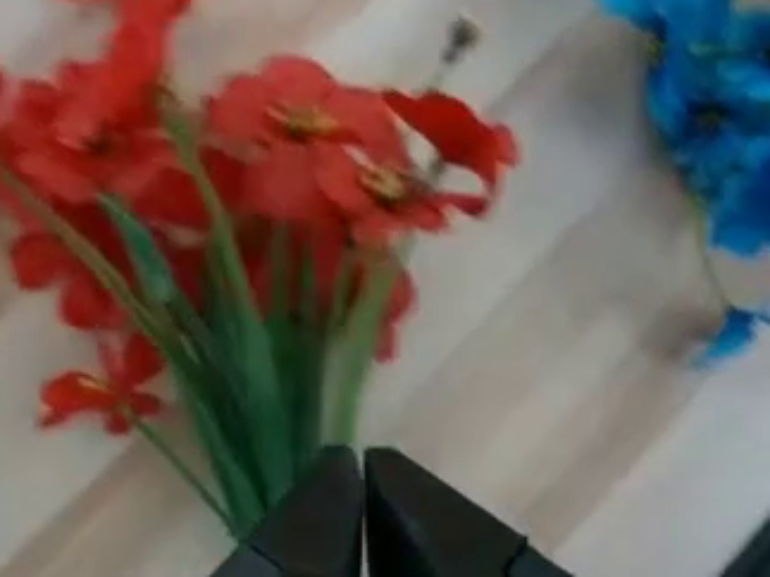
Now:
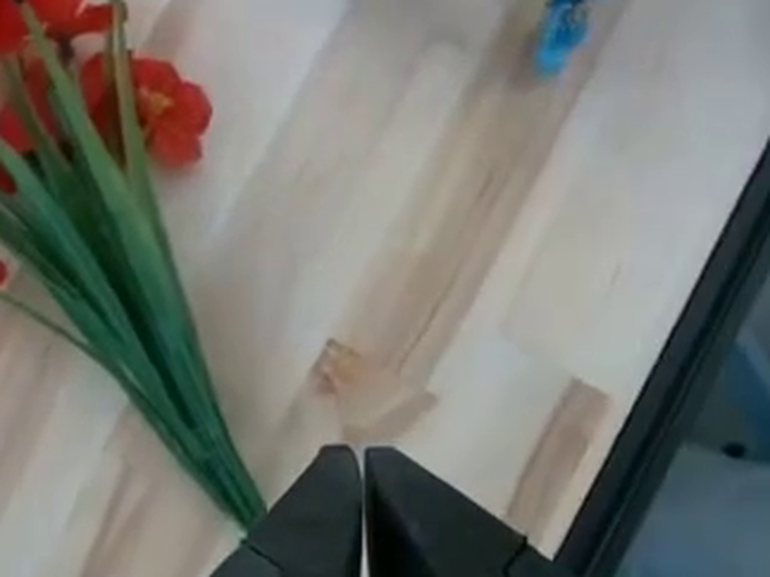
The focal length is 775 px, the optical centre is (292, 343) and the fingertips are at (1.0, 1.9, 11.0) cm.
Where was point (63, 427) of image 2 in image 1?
out of view
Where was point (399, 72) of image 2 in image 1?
[581, 315]
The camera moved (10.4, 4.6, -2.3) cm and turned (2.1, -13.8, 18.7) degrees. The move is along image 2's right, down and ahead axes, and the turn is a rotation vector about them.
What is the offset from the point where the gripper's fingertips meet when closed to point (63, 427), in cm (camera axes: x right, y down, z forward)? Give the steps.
Same point in image 1: out of view, so can't triangulate
Depth by eye: about 22.6 cm
Right of the camera = (x - centre x) * depth / focal length = (63 - 292) * 22.6 / 775 = -6.7 cm
Down from the camera = (y - centre y) * depth / focal length = (427 - 343) * 22.6 / 775 = 2.4 cm
Offset = (right, down, depth) - fingertips = (-6.7, 2.4, 22.6) - (1.0, 1.9, 11.0) = (-7.7, 0.5, 11.6) cm
If I closed now, would that point be between the fingertips? no
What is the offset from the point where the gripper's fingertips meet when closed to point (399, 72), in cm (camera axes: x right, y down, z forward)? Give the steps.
Same point in image 1: (581, 315)
Lens distortion: small
Corrected for the turn = (581, 315) rotated by (-2.1, 13.8, -18.7) degrees = (791, 206)
Disparity in x = 791 - 399 = 392 px
Pixels from centre = 791 - 292 = 499 px
Depth = (focal length * move right - pixels from centre * move ahead) / disparity = (775 * 10.4 - 499 * (-2.3)) / 392 = (8060 - (-1147.7)) / 392 = 9207.7 / 392 = 23.5 cm
Right of the camera = (x - centre x) * depth / focal length = (399 - 292) * 23.5 / 775 = 3.2 cm
Down from the camera = (y - centre y) * depth / focal length = (72 - 343) * 23.5 / 775 = -8.2 cm
Offset = (right, down, depth) - fingertips = (3.2, -8.2, 23.5) - (1.0, 1.9, 11.0) = (2.2, -10.1, 12.5) cm
If I closed now, would that point be between the fingertips? no
